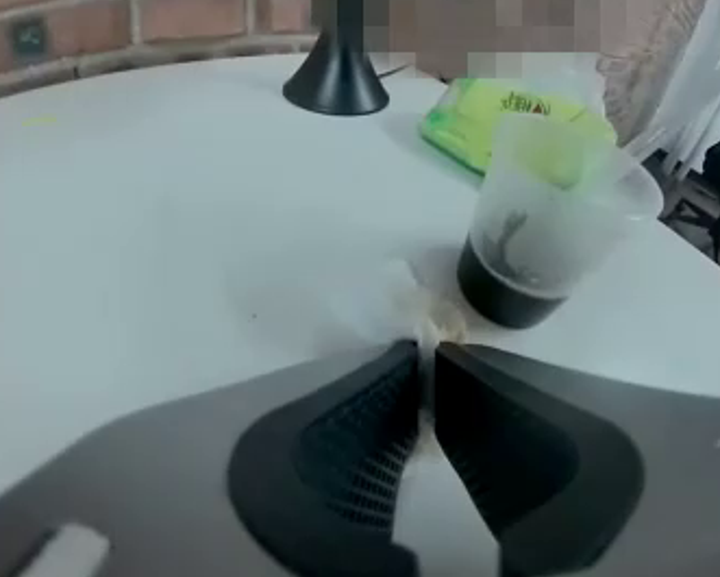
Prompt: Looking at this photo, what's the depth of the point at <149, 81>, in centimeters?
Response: 24 centimeters.

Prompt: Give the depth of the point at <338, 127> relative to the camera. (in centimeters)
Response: 23 centimeters.

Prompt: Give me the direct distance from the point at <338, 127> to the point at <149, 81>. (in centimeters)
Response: 19 centimeters.

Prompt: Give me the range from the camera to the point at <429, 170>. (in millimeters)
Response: 206 millimeters.

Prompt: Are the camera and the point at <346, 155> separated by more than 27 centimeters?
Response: No.

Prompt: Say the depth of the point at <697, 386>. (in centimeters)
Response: 12 centimeters.

